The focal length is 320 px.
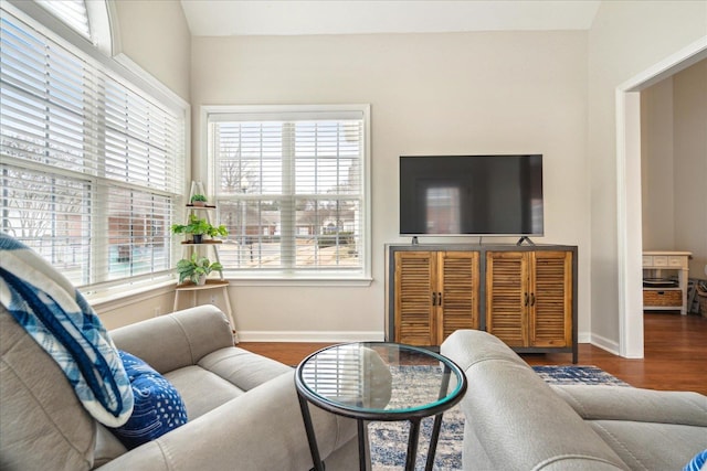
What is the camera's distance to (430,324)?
102 inches

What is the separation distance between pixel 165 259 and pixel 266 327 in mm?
1093

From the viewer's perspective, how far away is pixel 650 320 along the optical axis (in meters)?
3.66

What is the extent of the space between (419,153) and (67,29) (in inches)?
102

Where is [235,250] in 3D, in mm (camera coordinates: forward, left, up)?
(3143, 1160, -153)

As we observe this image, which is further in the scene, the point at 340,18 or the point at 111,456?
the point at 340,18

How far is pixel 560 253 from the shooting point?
2555 mm

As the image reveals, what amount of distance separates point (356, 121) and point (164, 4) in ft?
6.03

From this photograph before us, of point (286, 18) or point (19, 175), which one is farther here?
point (286, 18)

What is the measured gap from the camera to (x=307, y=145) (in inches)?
122

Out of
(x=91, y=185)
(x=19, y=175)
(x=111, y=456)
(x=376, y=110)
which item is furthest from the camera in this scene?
(x=376, y=110)

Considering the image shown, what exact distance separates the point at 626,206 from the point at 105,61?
4.04 m

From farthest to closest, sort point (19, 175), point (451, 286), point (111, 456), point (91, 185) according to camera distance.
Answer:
point (451, 286), point (91, 185), point (19, 175), point (111, 456)

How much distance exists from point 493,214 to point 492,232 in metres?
0.15

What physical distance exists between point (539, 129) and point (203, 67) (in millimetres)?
3263

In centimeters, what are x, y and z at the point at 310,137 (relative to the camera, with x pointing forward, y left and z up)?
(311, 41, 96)

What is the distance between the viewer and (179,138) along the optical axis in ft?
9.80

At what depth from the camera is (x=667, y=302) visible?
13.0 feet

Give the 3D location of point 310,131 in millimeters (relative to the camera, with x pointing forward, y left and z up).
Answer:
(3107, 415, 1013)

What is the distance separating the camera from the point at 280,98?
307 centimetres

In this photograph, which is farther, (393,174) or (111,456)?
(393,174)

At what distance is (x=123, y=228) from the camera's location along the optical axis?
230cm

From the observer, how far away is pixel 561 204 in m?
3.02
